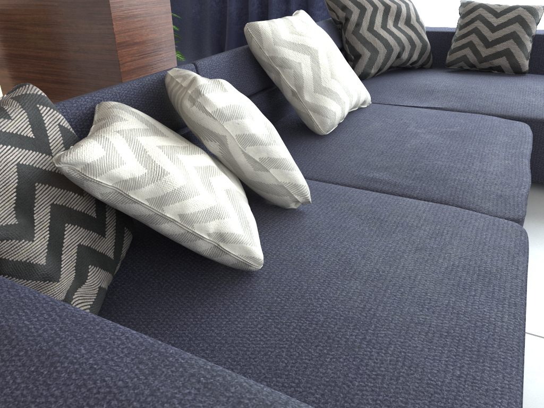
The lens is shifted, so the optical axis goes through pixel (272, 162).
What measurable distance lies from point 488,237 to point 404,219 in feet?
0.60

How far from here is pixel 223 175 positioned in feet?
3.18

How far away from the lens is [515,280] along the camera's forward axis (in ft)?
2.93

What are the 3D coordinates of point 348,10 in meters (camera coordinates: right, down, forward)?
(0.39, -0.77, 2.38)

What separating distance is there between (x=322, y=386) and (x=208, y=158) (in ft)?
1.67

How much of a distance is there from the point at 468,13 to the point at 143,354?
8.24 feet

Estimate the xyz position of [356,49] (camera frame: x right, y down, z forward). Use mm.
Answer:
(424, -566, 2361)

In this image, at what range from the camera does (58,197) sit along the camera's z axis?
30.0 inches

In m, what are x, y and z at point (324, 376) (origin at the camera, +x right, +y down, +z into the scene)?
(0.08, 0.31, 0.68)

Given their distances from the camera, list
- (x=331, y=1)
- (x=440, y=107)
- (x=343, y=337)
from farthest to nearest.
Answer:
1. (x=331, y=1)
2. (x=440, y=107)
3. (x=343, y=337)

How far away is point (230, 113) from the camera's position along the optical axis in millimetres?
1009

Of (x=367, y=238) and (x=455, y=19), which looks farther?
(x=455, y=19)

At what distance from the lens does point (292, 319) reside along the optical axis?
30.6 inches

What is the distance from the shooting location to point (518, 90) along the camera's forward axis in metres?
2.03

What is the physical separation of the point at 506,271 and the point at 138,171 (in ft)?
2.37

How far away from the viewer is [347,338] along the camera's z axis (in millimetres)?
736

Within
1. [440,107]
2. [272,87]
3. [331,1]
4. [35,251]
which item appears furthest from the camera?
[331,1]

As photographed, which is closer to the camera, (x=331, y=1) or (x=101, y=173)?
(x=101, y=173)

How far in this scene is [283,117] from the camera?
6.19 ft

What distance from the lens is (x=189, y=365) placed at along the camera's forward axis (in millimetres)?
468

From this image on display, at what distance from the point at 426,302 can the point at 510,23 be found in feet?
6.64

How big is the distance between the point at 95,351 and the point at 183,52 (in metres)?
3.96
